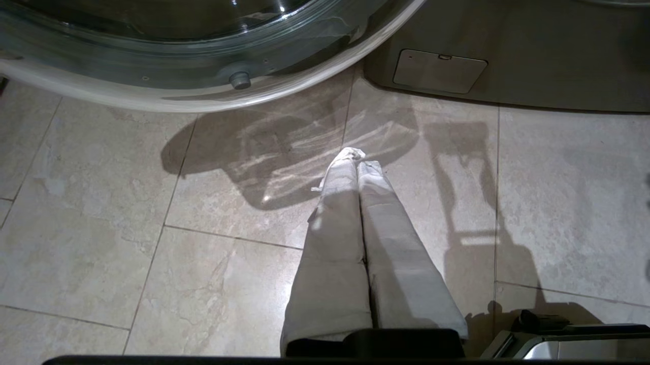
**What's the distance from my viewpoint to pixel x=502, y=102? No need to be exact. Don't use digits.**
twenty-eight inches

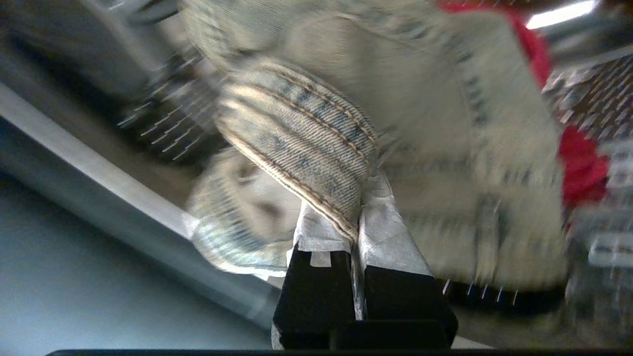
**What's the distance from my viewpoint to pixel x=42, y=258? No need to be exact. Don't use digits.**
six inches

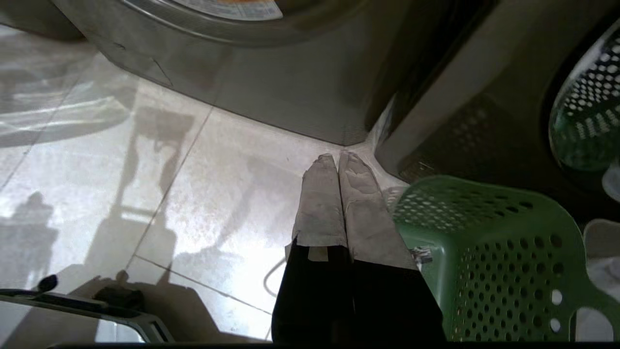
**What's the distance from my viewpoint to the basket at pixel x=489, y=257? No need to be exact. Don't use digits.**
twenty-three inches

